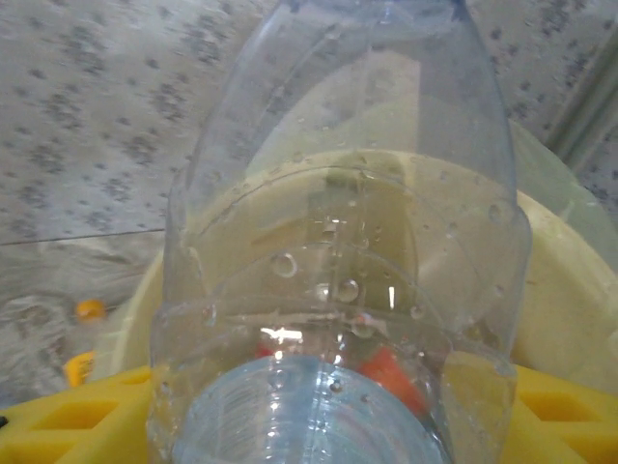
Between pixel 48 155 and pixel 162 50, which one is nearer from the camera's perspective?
pixel 162 50

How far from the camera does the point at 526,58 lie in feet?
1.322

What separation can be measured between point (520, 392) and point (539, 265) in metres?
0.201

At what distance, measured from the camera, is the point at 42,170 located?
1.570 feet

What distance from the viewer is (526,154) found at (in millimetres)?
238

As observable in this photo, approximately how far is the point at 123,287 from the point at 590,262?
54.5 cm

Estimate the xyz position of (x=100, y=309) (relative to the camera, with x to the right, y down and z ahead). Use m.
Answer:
(-0.277, 0.102, 0.496)

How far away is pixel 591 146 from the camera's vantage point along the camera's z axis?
1.509 feet

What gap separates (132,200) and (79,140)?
0.375 feet

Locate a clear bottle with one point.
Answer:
(348, 242)

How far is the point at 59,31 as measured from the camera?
34.3cm

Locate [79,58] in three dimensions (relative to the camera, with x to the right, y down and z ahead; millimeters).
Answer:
(-225, -170, 364)

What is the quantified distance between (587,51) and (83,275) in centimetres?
70.3

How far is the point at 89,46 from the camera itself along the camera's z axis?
1.170 ft

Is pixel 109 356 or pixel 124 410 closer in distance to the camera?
pixel 124 410

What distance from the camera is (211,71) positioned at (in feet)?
1.272

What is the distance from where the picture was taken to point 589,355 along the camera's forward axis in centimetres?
21.5

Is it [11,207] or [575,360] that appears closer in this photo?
[575,360]
